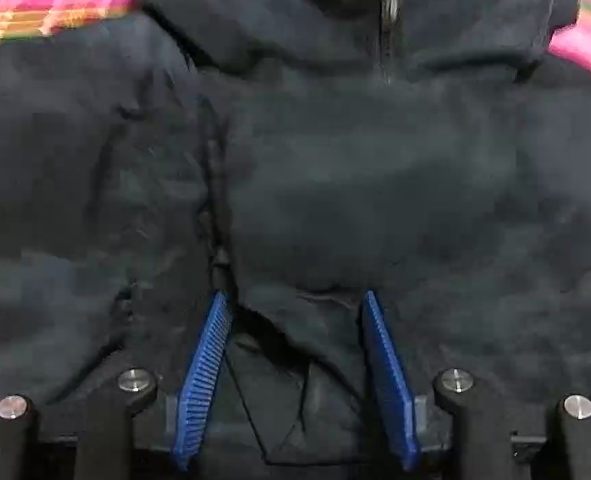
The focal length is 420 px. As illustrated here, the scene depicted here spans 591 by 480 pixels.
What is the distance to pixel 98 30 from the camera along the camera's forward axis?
16.4 centimetres

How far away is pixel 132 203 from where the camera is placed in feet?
0.443

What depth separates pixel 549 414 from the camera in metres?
0.069

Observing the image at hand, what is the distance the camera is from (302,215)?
0.444ft

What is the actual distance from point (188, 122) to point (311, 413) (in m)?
0.111

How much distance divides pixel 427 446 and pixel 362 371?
5.6 centimetres

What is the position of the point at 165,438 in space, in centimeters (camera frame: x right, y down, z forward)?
(-2.2, 3.5, 6.6)

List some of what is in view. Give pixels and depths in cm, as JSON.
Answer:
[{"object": "black hooded jacket", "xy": [365, 157], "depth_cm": 15.2}]

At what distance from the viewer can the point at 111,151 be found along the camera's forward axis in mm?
141

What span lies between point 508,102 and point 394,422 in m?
0.177

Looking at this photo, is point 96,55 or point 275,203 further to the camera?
point 96,55

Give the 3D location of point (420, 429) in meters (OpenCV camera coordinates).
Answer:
(0.022, 0.035, 0.069)

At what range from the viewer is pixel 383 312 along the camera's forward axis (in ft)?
0.353

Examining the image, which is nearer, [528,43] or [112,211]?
[112,211]

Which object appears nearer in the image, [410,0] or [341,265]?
[341,265]

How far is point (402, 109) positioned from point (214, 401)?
0.137 metres

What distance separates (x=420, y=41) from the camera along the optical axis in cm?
18.9

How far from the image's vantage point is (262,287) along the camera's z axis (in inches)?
4.86
